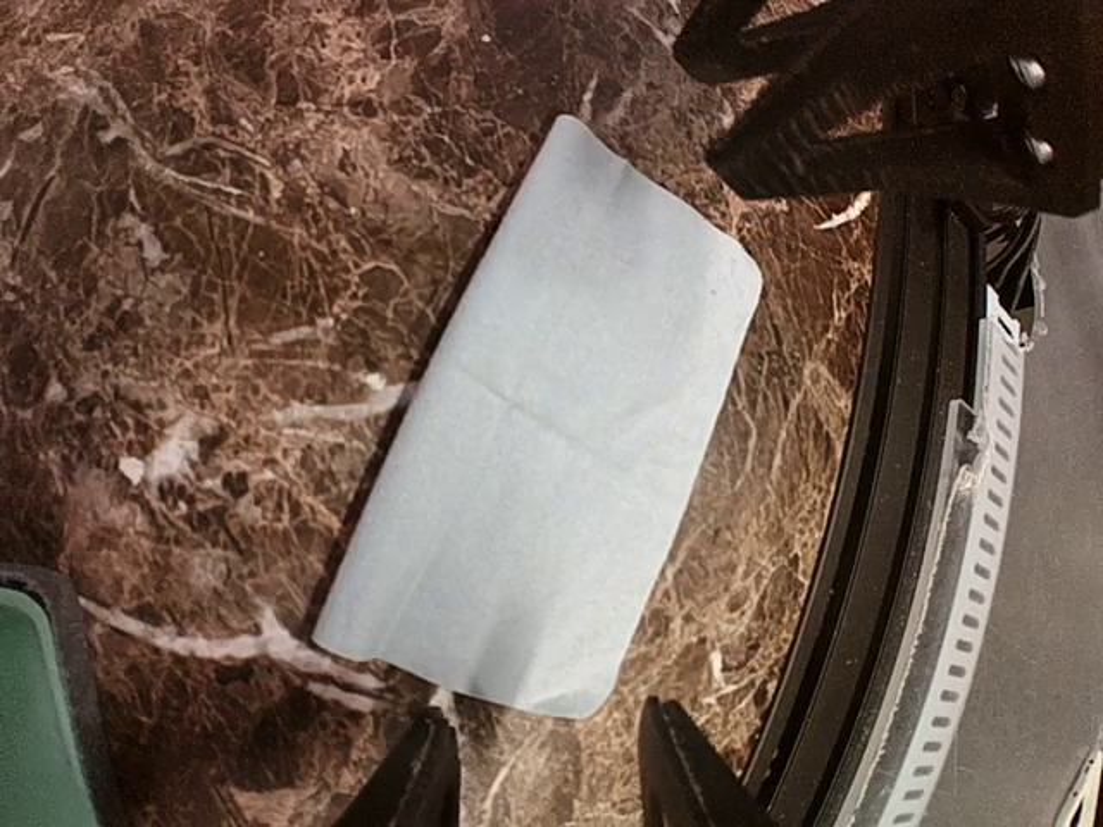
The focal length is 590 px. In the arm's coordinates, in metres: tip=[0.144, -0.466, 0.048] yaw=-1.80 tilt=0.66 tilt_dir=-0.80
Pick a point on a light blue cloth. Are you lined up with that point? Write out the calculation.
Light blue cloth: pixel (514, 534)
Going straight down, the gripper lands at: (496, 680)
Gap right in the image: about 0.005 m
Gap up in the image: about 0.032 m
Image right, in the arm's axes = (cos(yaw), sin(yaw)) = (cos(-1.80), sin(-1.80)) = (-0.227, -0.974)
Image up, in the arm's axes = (-sin(yaw), cos(yaw)) = (0.974, -0.227)
Move = gap right * image right + gap up * image up = 0.005 * (-0.227, -0.974) + 0.032 * (0.974, -0.227) = (0.030, -0.012) m
New position = tip + move = (0.144, -0.466) + (0.030, -0.012) = (0.174, -0.478) m
Length of the move = sqrt(0.030^2 + (-0.012)^2) = 0.032 m
Lined up (within 0.02 m)? 0.032 >= 0.02, so no
